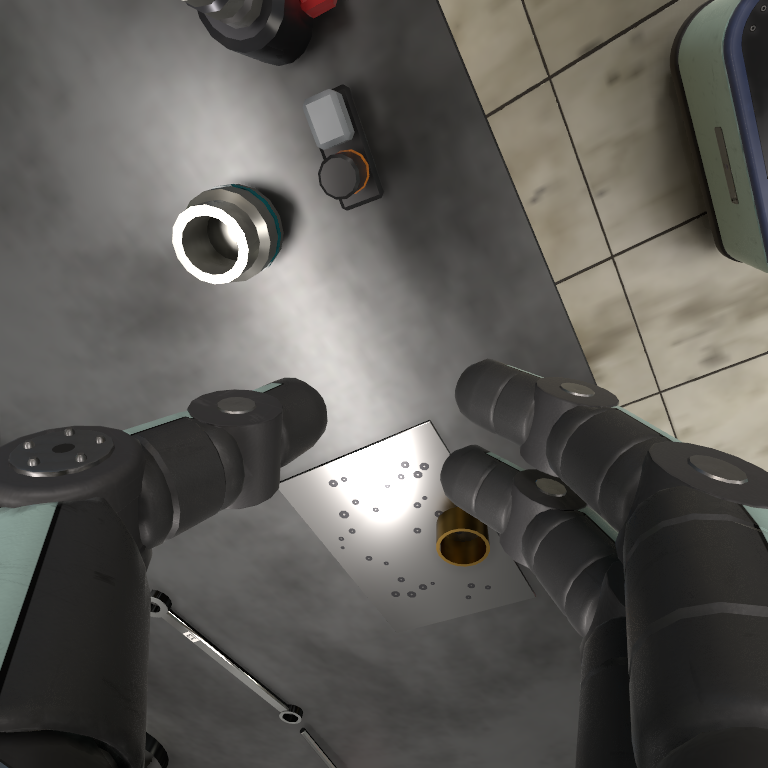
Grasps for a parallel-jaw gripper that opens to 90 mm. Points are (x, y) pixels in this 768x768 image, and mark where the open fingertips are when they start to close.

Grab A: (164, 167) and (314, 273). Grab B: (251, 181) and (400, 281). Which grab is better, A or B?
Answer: A

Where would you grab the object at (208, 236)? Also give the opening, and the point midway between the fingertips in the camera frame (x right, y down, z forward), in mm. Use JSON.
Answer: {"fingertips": [[200, 163], [274, 291]], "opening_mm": 62, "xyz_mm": [-66, -70, 214]}

